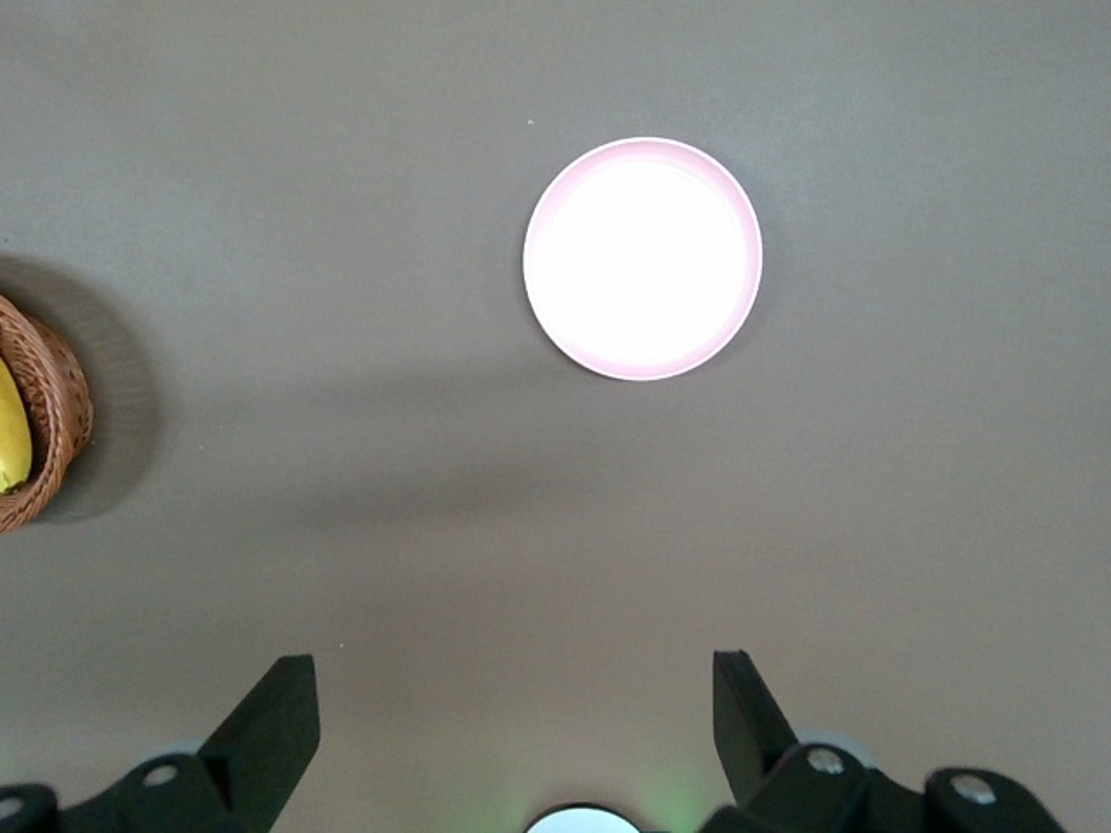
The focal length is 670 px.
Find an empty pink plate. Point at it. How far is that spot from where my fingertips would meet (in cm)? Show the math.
Where the fingertips would meet: pixel (515, 663), depth ≈ 16.4 cm
Empty pink plate: pixel (644, 257), depth ≈ 57.0 cm
Ahead = object depth − fingertip depth = 57.0 − 16.4 = 40.6 cm
Right of the fingertips ≈ 8.3 cm
Down from the fingertips ≈ -19.7 cm
Distance = √(ahead² + right² + down²) = √(40.6² + 8.3² + (-19.7)²) = 45.9 cm
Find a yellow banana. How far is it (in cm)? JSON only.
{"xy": [13, 432], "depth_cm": 58.3}
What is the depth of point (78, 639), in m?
0.69
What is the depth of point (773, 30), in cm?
53.5
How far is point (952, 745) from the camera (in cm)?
66.8
